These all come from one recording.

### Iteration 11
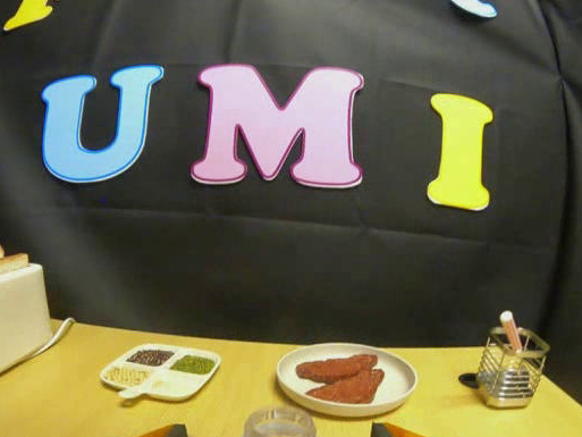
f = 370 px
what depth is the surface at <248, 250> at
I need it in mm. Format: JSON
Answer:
{"answer_mm": 741}

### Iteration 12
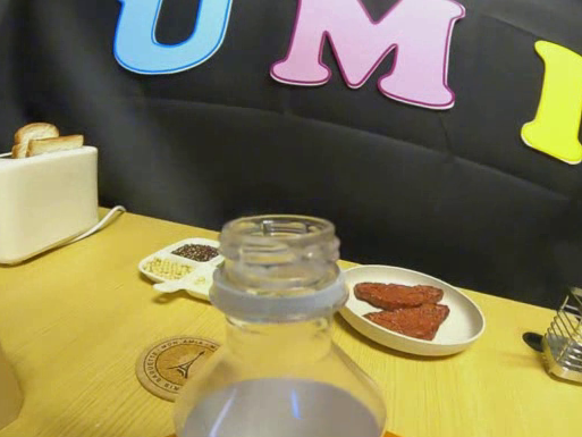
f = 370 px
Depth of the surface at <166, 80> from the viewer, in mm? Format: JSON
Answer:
{"answer_mm": 706}
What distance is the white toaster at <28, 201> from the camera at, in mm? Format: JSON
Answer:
{"answer_mm": 429}
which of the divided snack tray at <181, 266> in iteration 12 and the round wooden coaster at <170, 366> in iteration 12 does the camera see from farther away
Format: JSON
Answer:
{"answer": "divided snack tray"}
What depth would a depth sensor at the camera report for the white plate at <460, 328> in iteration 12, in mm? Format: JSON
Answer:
{"answer_mm": 394}

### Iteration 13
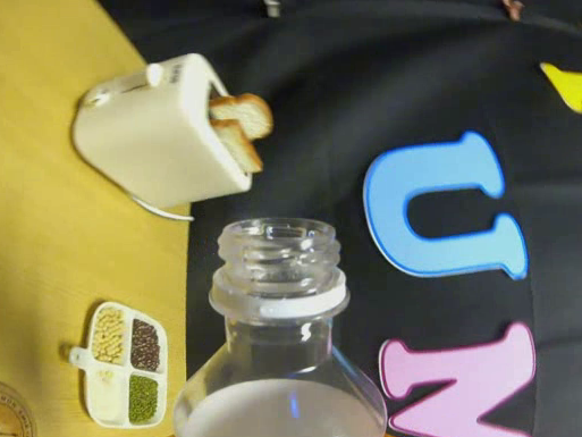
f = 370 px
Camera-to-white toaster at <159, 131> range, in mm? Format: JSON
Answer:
{"answer_mm": 367}

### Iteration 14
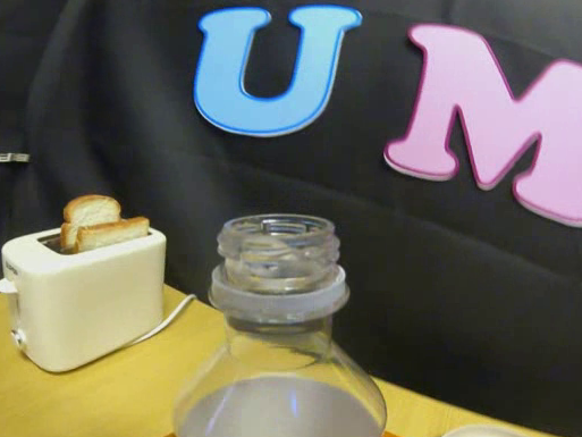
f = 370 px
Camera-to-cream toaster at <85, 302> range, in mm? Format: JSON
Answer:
{"answer_mm": 374}
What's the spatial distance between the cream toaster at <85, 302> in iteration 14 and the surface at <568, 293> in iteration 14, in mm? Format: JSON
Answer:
{"answer_mm": 681}

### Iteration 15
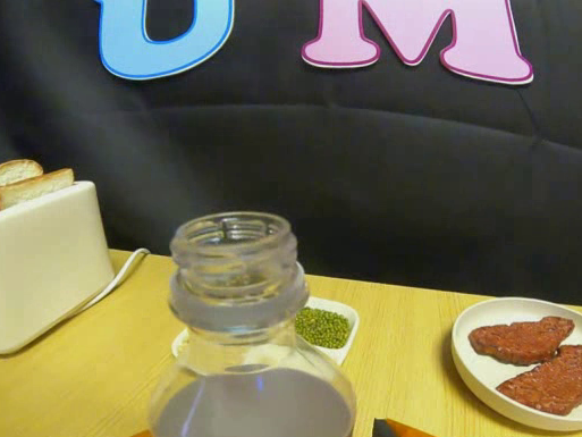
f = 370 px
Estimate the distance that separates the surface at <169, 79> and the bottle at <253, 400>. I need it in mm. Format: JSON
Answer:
{"answer_mm": 610}
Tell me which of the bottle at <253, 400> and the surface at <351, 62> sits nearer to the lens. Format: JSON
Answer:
{"answer": "bottle at <253, 400>"}
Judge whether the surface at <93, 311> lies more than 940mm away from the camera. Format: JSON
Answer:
{"answer": false}
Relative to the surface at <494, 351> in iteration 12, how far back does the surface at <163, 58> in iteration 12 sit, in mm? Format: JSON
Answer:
{"answer_mm": 332}
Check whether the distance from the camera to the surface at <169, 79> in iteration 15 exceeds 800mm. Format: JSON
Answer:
{"answer": false}
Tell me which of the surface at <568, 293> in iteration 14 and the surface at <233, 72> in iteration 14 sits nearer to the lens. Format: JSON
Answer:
{"answer": "surface at <568, 293> in iteration 14"}
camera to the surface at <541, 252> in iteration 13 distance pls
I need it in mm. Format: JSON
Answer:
{"answer_mm": 591}
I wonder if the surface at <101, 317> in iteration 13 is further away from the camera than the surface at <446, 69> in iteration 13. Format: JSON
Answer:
{"answer": false}
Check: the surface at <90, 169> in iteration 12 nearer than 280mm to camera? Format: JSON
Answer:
{"answer": false}
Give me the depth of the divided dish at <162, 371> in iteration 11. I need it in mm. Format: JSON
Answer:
{"answer_mm": 442}
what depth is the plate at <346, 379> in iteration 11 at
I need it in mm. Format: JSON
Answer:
{"answer_mm": 450}
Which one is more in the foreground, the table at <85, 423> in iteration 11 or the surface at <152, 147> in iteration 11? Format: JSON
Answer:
{"answer": "table at <85, 423> in iteration 11"}
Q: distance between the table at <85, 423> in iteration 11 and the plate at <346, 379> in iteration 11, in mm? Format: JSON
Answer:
{"answer_mm": 343}
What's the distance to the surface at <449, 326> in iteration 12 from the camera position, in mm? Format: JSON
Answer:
{"answer_mm": 400}
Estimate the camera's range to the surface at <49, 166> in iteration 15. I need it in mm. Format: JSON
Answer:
{"answer_mm": 666}
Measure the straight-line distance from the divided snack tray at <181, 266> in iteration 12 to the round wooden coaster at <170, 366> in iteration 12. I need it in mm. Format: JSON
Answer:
{"answer_mm": 206}
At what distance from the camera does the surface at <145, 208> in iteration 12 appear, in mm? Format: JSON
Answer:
{"answer_mm": 780}
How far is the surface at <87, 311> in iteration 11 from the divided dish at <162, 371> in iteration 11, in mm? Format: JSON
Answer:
{"answer_mm": 404}
